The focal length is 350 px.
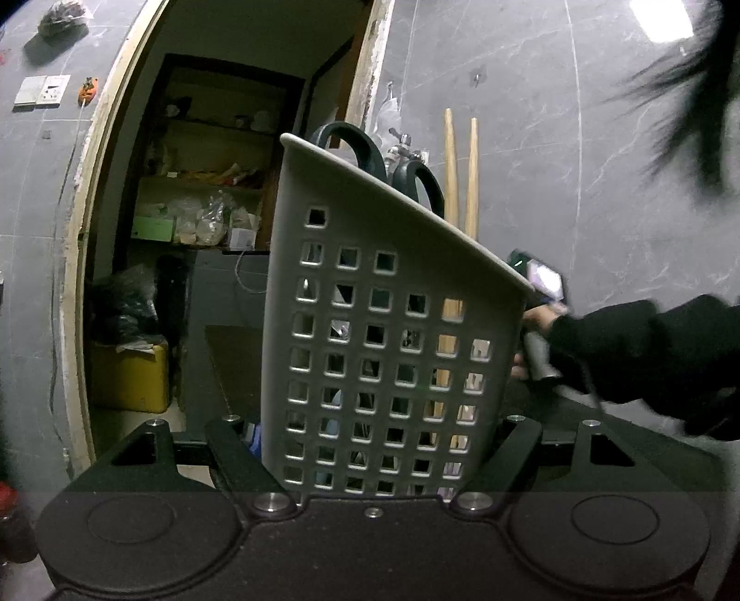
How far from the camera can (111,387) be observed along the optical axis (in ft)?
4.295

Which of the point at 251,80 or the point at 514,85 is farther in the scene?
the point at 251,80

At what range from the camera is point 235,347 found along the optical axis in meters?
0.488

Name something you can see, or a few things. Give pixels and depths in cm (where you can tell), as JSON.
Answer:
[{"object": "grey tiled wall", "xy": [578, 162], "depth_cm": 46.8}, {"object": "white perforated utensil holder", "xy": [384, 333]}, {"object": "black sleeve", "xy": [648, 352]}, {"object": "doorway", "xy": [222, 185], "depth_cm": 180.1}]

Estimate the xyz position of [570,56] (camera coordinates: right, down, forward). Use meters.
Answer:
(0.384, -0.516, 0.442)

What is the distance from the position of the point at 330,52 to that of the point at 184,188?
1.275 meters

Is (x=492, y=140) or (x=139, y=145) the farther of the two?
(x=139, y=145)

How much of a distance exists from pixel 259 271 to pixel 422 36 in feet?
3.306

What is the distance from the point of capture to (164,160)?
1.585 metres

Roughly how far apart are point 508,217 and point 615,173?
0.235m

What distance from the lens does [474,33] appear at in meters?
0.652

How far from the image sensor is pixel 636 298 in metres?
0.394

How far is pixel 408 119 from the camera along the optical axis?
35.24 inches

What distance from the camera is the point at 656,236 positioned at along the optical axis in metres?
0.361

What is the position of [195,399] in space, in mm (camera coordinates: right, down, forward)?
(-677, 302, 1167)

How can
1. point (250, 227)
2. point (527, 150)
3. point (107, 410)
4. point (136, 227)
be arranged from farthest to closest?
point (250, 227), point (136, 227), point (107, 410), point (527, 150)

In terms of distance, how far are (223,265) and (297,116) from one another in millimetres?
1320

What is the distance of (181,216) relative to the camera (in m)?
1.754
